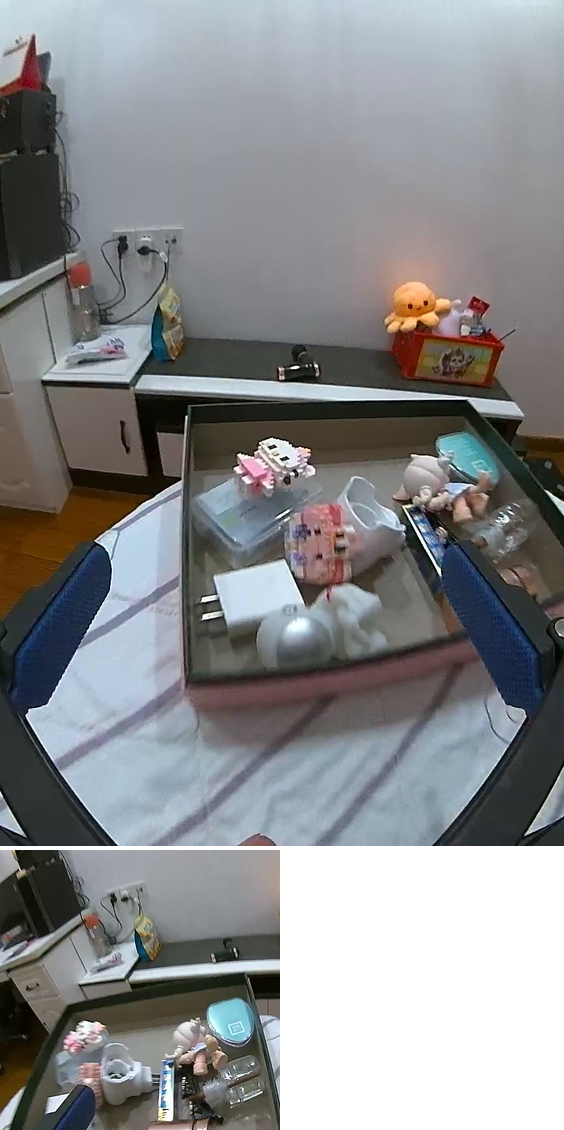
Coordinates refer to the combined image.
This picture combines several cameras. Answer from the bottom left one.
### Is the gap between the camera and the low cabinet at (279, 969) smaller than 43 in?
Yes

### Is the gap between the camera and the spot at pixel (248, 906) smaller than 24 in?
No

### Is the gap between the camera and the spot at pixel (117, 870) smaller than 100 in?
Yes

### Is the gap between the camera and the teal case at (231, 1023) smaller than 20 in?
Yes

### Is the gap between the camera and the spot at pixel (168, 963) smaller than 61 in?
Yes

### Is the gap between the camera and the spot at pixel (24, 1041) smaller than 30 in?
No

